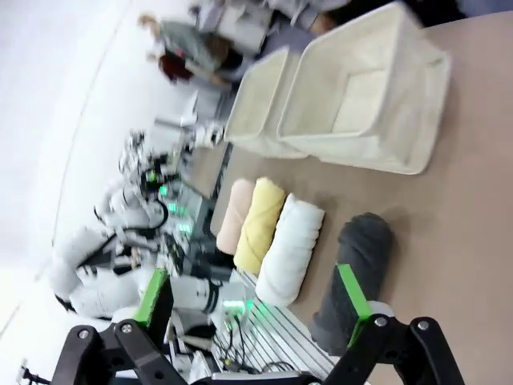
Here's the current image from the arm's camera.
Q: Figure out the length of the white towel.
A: about 20.9 cm
